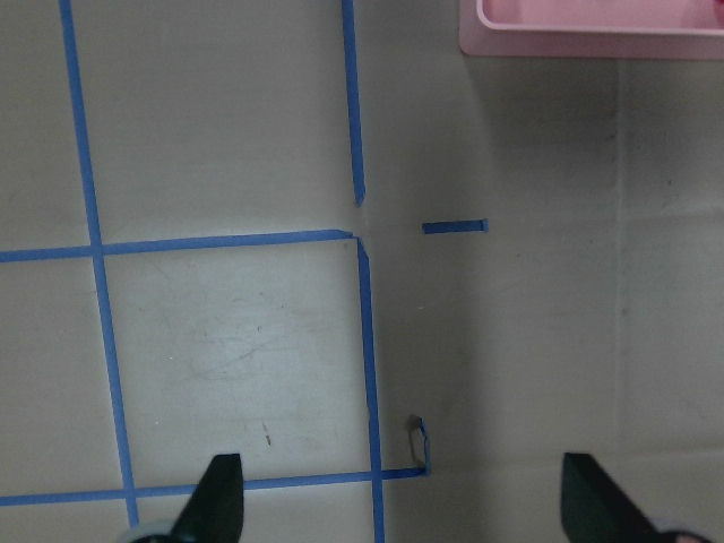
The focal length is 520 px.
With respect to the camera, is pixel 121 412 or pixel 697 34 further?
pixel 121 412

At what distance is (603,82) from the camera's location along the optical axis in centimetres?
46.7

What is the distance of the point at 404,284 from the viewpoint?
1.598 ft

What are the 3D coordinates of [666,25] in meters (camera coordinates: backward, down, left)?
(-0.461, -0.220, -0.267)

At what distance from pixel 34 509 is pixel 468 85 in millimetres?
573

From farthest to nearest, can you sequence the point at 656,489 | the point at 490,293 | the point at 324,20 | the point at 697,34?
1. the point at 656,489
2. the point at 490,293
3. the point at 324,20
4. the point at 697,34

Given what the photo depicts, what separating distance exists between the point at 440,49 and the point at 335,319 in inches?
10.19

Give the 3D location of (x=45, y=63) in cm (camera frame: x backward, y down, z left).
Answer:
(-44.8, -18.0, 27.4)

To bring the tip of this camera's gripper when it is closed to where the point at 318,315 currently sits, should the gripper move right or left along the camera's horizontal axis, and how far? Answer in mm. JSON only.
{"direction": "left", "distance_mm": 56}

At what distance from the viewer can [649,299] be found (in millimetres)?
496

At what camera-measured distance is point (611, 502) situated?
118 millimetres

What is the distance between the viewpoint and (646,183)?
481mm

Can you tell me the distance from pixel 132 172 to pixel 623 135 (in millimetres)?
441

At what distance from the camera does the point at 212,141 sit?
18.24 inches

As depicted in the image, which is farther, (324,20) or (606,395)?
(606,395)

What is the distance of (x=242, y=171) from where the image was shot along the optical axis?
0.47 meters

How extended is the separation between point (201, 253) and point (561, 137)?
0.34 metres

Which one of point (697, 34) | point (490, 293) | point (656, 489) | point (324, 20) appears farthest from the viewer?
point (656, 489)

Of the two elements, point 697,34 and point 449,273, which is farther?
point 449,273

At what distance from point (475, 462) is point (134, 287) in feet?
1.20

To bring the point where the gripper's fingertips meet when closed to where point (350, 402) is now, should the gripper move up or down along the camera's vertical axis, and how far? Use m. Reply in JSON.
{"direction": "down", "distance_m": 0.065}

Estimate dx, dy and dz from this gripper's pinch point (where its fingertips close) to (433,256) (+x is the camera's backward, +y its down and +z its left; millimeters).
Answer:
(-324, -74, -51)

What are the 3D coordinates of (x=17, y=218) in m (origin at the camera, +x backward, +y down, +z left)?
(-0.466, -0.049, 0.309)

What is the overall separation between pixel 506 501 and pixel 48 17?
2.001ft

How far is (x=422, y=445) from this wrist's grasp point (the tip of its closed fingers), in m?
0.37

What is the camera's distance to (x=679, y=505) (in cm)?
52.9

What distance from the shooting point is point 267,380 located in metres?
0.50
